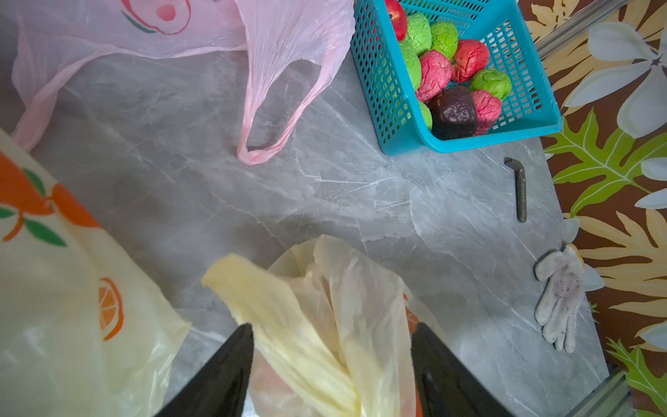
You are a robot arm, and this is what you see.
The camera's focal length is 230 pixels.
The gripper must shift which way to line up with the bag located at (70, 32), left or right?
left

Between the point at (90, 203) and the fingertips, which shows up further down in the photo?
the fingertips

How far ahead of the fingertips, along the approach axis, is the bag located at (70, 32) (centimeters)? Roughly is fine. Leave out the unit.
20

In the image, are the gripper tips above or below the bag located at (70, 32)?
below

